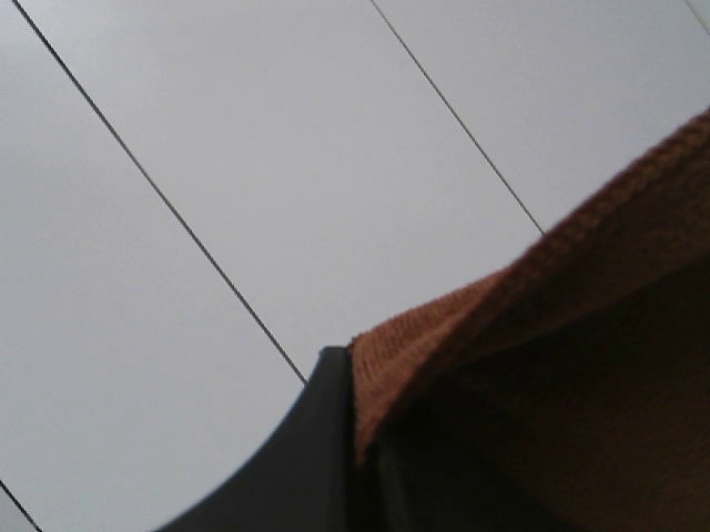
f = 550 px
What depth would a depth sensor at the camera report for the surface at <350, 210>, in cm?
68.1 cm
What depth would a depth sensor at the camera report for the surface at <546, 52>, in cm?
72.0 cm
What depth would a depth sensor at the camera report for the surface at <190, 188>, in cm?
65.8 cm
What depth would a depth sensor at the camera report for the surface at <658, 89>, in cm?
73.3 cm
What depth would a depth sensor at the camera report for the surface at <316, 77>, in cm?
68.5 cm
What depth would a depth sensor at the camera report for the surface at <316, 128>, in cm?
68.1 cm
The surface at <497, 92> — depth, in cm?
71.2 cm
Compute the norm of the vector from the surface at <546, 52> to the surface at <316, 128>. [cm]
31.8 cm
